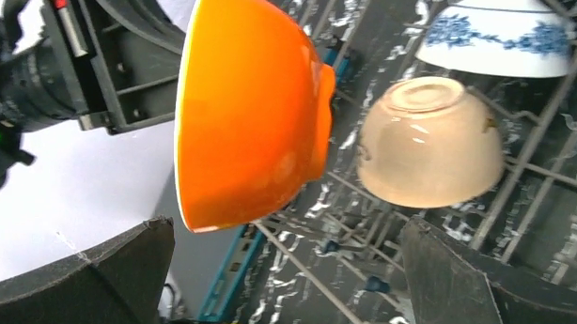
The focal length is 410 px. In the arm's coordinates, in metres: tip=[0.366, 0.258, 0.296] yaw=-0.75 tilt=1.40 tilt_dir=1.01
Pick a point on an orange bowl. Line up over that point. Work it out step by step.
Orange bowl: pixel (257, 81)
Going straight down, the gripper lands at: (549, 297)
Error right in the image ≈ 0.008 m (measured parallel to the ground, though from here the point appears left of the landing spot)
Error up in the image ≈ 0.049 m
Image right, in the arm's axes = (cos(yaw), sin(yaw)) = (cos(-0.75), sin(-0.75)) = (0.732, -0.682)
Image up, in the arm's axes = (-sin(yaw), cos(yaw)) = (0.682, 0.732)
Move = error right × image right + error up × image up = 0.008 × (0.732, -0.682) + 0.049 × (0.682, 0.732) = (0.039, 0.030) m
Target = tip + move = (0.366, 0.258) + (0.039, 0.030) = (0.405, 0.288) m
Distance to move = √(0.039² + 0.030²) = 0.049 m
Lined up before moving (within 0.02 m)? 0.049 ≥ 0.02, so no
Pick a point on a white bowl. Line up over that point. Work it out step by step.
White bowl: pixel (497, 36)
Going straight down, the gripper lands at: (549, 297)
Error right in the image ≈ 0.045 m (measured parallel to the ground, though from here the point appears left of the landing spot)
Error up in the image ≈ 0.161 m
Image right, in the arm's axes = (cos(yaw), sin(yaw)) = (cos(-0.75), sin(-0.75)) = (0.732, -0.682)
Image up, in the arm's axes = (-sin(yaw), cos(yaw)) = (0.682, 0.732)
Move = error right × image right + error up × image up = 0.045 × (0.732, -0.682) + 0.161 × (0.682, 0.732) = (0.143, 0.087) m
Target = tip + move = (0.366, 0.258) + (0.143, 0.087) = (0.509, 0.345) m
Distance to move = √(0.143² + 0.087²) = 0.167 m
Lined up before moving (within 0.02 m)? 0.167 ≥ 0.02, so no
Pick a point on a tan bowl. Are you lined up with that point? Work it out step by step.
Tan bowl: pixel (430, 158)
Going straight down, the gripper lands at: (549, 297)
Error right in the image ≈ -0.013 m
Error up in the image ≈ 0.083 m
Image right, in the arm's axes = (cos(yaw), sin(yaw)) = (cos(-0.75), sin(-0.75)) = (0.732, -0.682)
Image up, in the arm's axes = (-sin(yaw), cos(yaw)) = (0.682, 0.732)
Move = error right × image right + error up × image up = -0.013 × (0.732, -0.682) + 0.083 × (0.682, 0.732) = (0.047, 0.070) m
Target = tip + move = (0.366, 0.258) + (0.047, 0.070) = (0.413, 0.328) m
Distance to move = √(0.047² + 0.070²) = 0.084 m
Lined up (within 0.02 m)? 0.084 ≥ 0.02, so no
